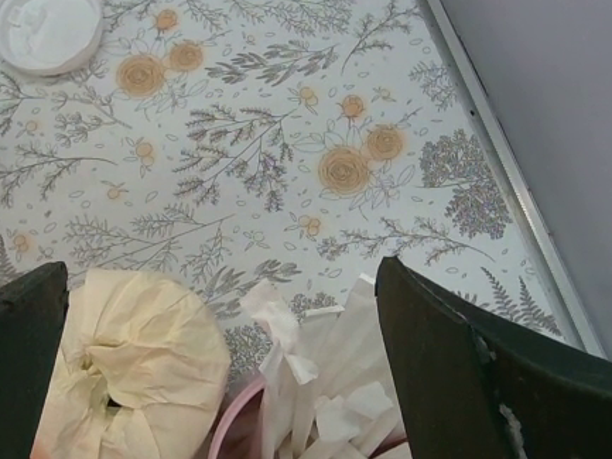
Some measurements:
<question>Compute the depth of the white lid in camera coordinates. Answer in a sentence.</question>
<answer>The white lid is at a depth of 0.459 m.</answer>
<question>Does reaching the white lid mean moving the hand left or right? Answer in a sentence.</question>
<answer>To reach the white lid, the hand has to go left.</answer>
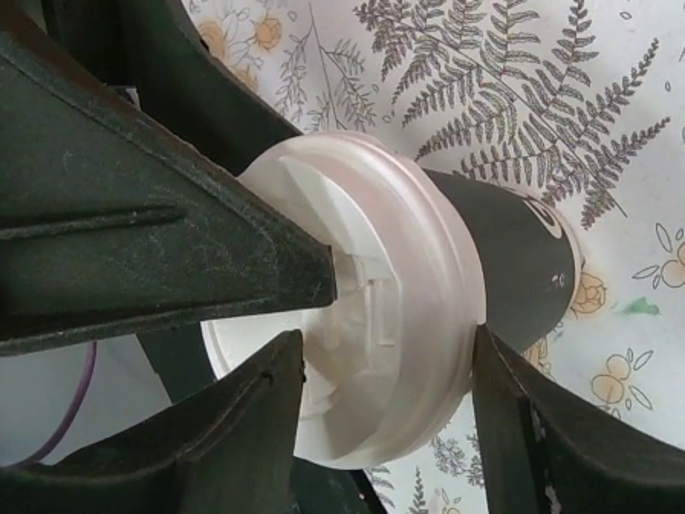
<question>Compute the depth of the white lid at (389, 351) in camera coordinates. Answer in a sentence.</question>
<answer>The white lid is at a depth of 0.141 m.</answer>
